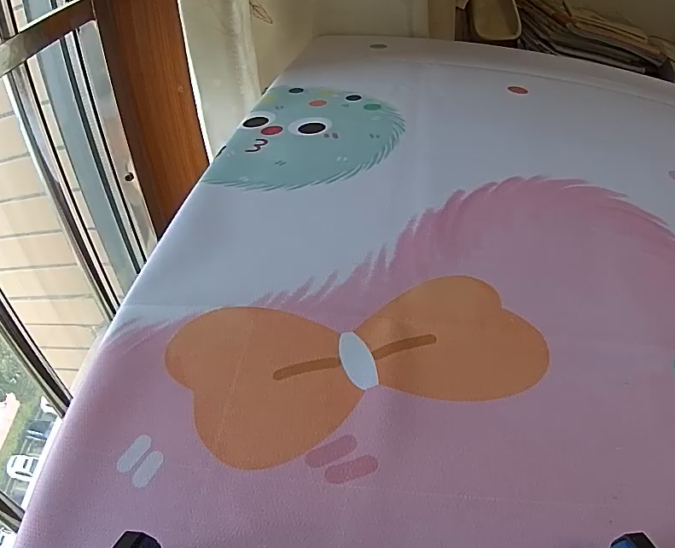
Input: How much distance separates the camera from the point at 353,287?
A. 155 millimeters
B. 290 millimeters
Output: A.
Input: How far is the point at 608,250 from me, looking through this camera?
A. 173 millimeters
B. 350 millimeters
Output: A.
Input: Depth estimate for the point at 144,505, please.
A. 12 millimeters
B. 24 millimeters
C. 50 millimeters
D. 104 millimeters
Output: D.
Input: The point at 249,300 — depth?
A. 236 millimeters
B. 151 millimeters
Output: B.
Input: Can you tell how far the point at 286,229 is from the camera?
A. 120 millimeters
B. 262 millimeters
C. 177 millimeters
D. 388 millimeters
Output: C.
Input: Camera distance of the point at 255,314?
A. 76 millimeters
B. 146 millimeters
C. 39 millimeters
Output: B.
